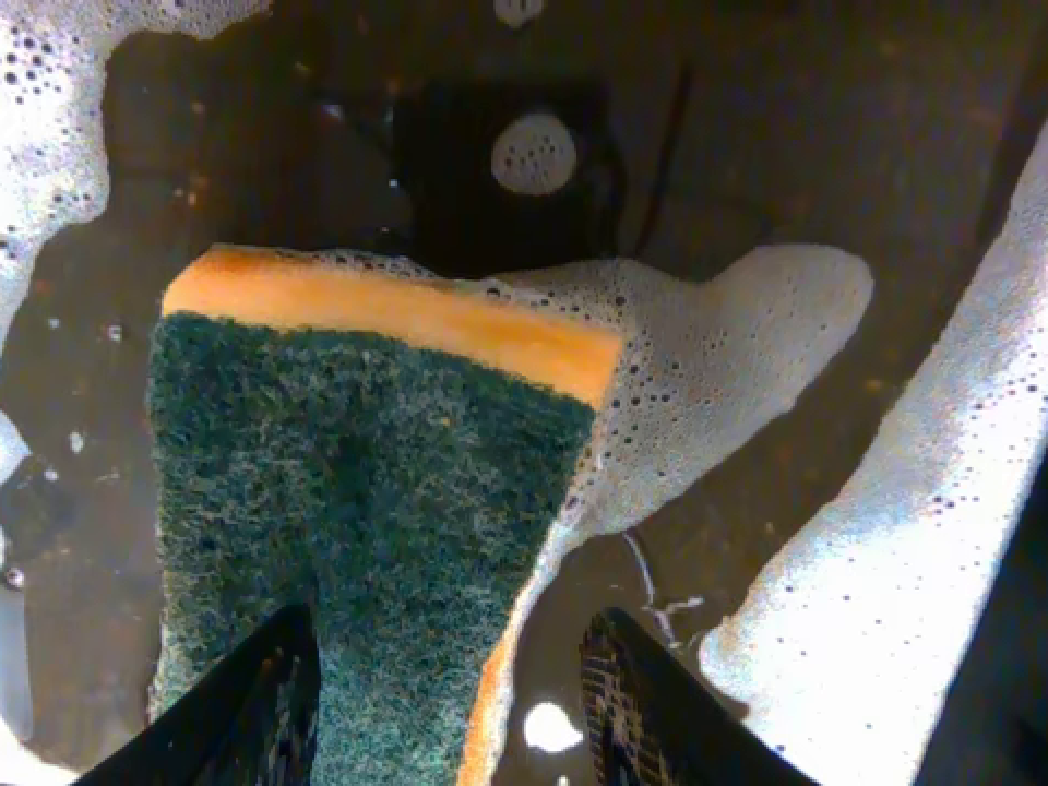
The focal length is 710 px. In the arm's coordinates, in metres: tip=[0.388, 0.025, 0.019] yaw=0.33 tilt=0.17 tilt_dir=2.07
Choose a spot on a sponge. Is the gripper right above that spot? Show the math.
Sponge: pixel (367, 503)
Where the gripper would land: (441, 644)
Gap right in the picture ~ -0.010 m
Gap up in the picture ~ 0.020 m
Picture right, in the arm's axes = (cos(yaw), sin(yaw)) = (cos(0.33), sin(0.33)) = (0.946, 0.324)
Picture up, in the arm's axes = (-sin(yaw), cos(yaw)) = (-0.324, 0.946)
Move = gap right * picture right + gap up * picture up = -0.010 * (0.946, 0.324) + 0.020 * (-0.324, 0.946) = (-0.016, 0.016) m
Goal = tip + move = (0.388, 0.025) + (-0.016, 0.016) = (0.372, 0.041) m
Length of the move = sqrt((-0.016)**2 + 0.016**2) = 0.023 m
Lined up (within 0.02 m)? 0.023 >= 0.02, so no
